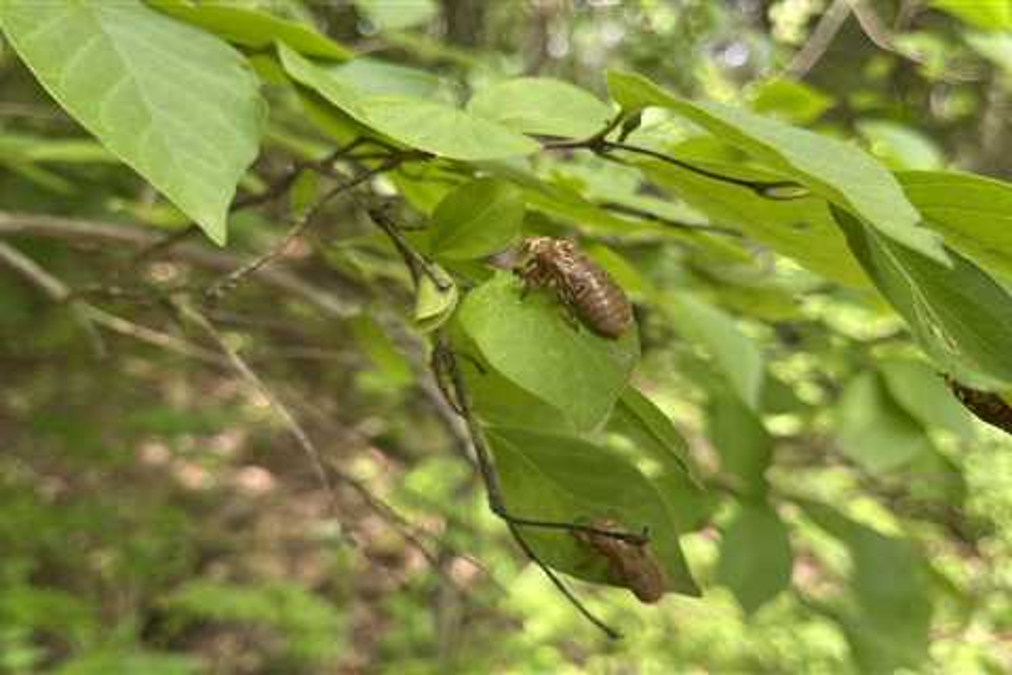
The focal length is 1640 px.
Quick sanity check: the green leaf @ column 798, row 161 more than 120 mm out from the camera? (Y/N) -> Y
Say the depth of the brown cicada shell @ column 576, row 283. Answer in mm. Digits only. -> 316
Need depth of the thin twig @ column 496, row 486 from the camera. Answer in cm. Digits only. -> 33.7
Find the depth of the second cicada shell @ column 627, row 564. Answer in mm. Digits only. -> 338
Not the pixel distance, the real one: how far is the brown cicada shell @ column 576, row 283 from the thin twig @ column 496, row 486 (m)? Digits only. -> 0.049
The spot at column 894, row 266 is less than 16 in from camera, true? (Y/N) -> Y
